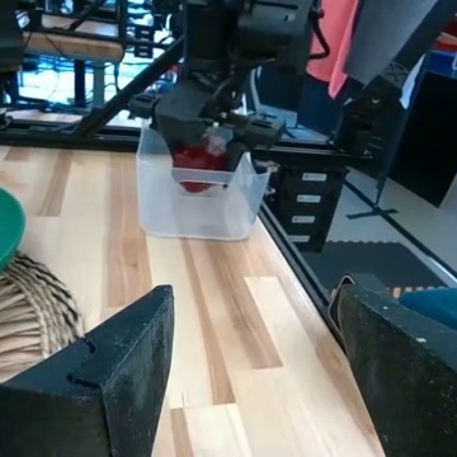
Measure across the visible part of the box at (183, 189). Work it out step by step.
True span ≈ 13.1 cm
Edges: (138, 177), (258, 210)
Span in pixels = √((258 - 138)² + (210 - 177)²) = 124 px
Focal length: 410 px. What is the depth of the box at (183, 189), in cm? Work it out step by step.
Depth = focal length · true span / span in pixels = 410 · 13.1 / 124 = 43.3 cm
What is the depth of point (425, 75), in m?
3.087
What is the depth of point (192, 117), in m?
0.398
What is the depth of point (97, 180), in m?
0.542
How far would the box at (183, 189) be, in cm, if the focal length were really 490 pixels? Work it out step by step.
Depth = focal length · true span / span in pixels = 490 · 13.1 / 124 = 51.8 cm
